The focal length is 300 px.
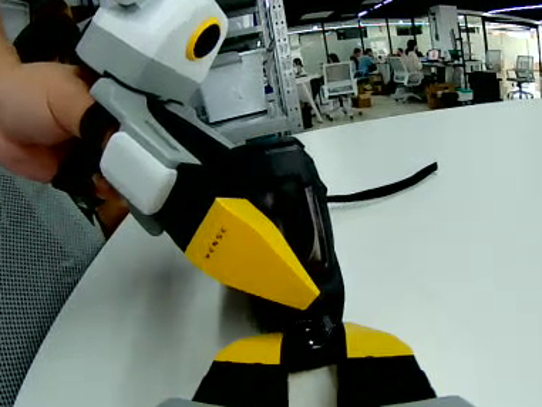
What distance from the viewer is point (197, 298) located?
0.597 feet

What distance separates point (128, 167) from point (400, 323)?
0.138 m

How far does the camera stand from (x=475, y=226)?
0.568 feet

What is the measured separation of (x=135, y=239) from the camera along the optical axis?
284 millimetres

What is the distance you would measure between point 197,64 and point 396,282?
16.6cm

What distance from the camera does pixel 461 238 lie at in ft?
0.547

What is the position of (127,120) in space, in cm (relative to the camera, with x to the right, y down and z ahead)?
(-6.3, -3.4, 11.5)

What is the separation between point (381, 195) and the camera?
0.245 m

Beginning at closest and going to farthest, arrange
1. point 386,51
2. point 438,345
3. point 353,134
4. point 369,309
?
1. point 438,345
2. point 369,309
3. point 353,134
4. point 386,51

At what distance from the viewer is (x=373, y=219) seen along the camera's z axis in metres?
0.217

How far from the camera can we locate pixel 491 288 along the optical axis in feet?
0.402

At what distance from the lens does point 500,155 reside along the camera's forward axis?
26.8cm

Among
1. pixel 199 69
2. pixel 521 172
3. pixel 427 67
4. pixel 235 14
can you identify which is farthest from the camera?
pixel 427 67

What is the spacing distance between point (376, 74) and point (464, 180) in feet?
17.855

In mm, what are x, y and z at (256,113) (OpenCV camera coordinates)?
(-63, -363, 1185)

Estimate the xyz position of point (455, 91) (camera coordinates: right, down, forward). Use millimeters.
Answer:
(2490, -1531, 3352)

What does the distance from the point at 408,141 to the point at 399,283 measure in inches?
11.23

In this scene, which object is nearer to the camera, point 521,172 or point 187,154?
point 187,154

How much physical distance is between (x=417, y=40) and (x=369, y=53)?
1054mm

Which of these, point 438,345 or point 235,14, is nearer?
point 438,345

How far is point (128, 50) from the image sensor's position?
0.124m

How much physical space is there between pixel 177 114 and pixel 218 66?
3.350 ft

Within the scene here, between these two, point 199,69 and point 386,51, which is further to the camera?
point 386,51
